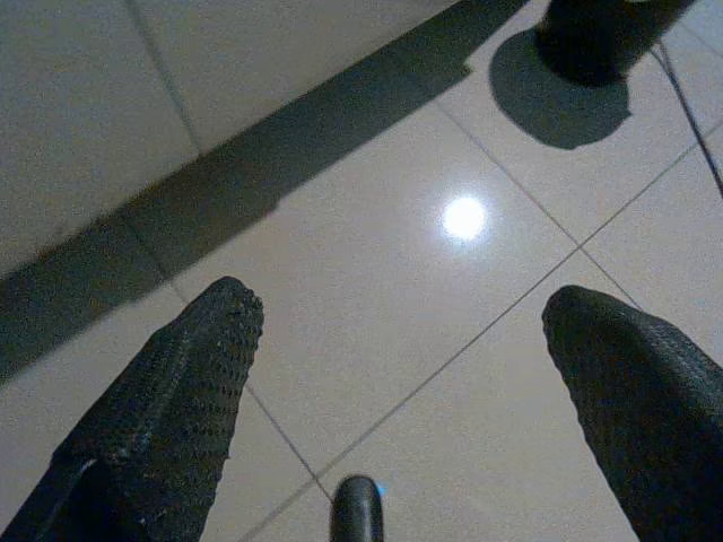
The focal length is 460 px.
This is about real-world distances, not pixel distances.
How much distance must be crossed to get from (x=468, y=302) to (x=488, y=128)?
0.334m

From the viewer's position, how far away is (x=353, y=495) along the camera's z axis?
60.4 cm

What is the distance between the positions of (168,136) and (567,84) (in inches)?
28.34

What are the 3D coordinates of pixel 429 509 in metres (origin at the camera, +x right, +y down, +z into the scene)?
(0.084, 0.323, 0.614)

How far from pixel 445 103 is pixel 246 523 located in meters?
0.752

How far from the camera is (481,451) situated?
64.1cm

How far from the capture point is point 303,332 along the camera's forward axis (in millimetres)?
693

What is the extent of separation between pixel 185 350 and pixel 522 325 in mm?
701

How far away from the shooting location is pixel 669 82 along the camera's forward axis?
875mm

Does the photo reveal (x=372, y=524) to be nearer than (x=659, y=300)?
Yes

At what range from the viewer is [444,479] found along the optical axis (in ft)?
2.057

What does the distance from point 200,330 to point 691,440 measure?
7.4 centimetres

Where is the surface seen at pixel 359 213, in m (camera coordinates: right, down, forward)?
(-0.012, -0.093, 0.770)

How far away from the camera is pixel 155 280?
0.711 meters

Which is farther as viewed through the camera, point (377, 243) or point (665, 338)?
point (377, 243)

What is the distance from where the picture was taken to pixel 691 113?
0.858 m

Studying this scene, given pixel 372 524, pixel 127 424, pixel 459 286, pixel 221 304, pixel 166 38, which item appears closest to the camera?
pixel 127 424

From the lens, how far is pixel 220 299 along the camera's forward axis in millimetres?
89

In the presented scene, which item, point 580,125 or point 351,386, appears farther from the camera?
point 580,125

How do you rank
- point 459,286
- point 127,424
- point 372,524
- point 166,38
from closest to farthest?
point 127,424
point 166,38
point 372,524
point 459,286

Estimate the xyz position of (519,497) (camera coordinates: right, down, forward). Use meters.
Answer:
(0.206, 0.309, 0.620)

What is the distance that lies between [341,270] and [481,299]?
226 mm

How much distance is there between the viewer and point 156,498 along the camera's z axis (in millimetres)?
61
